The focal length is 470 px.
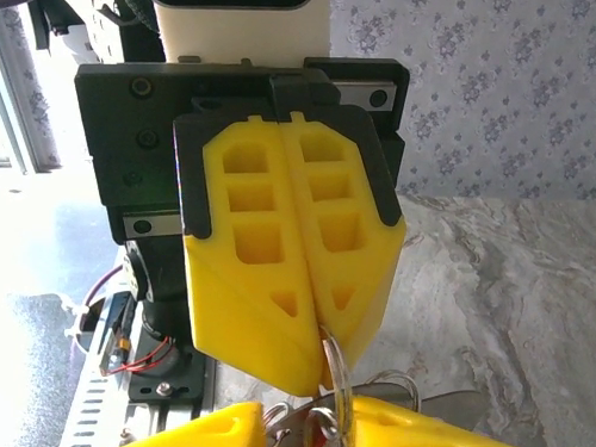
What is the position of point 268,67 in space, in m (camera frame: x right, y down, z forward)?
(-0.009, -0.048, 0.145)

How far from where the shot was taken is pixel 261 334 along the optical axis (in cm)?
9.4

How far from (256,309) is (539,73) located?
0.75 m

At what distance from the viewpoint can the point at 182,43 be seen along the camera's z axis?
141 mm

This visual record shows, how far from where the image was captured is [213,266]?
9.4cm

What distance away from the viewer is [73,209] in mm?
647

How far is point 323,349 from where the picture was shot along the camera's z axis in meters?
0.09

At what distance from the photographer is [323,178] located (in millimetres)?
112

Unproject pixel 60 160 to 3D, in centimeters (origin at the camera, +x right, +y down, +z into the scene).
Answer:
(-36.7, -9.7, 72.2)

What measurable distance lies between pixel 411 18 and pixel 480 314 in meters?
0.40

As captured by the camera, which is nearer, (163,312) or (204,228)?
(204,228)

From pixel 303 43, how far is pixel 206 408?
37.8 cm

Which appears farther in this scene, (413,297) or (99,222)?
(99,222)

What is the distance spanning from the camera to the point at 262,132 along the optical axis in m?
0.12

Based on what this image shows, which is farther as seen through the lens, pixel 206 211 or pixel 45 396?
pixel 45 396

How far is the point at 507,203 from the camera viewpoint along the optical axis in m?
0.76

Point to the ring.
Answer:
[335, 371]

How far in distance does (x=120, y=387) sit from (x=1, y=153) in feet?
1.53
